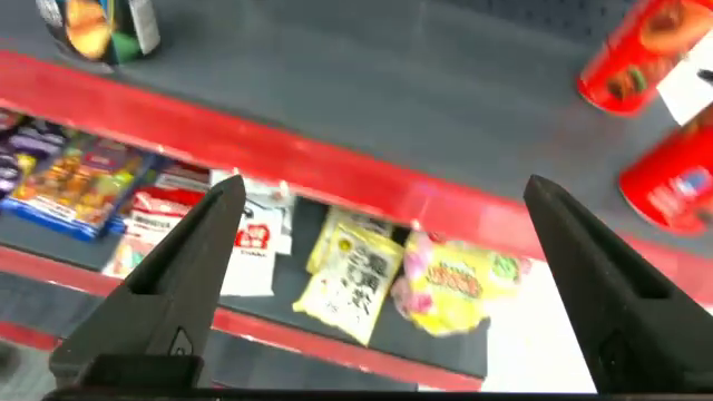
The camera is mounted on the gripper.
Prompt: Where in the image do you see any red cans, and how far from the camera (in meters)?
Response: (653, 56), 0.331 m

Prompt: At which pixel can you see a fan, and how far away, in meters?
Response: No fan in this image

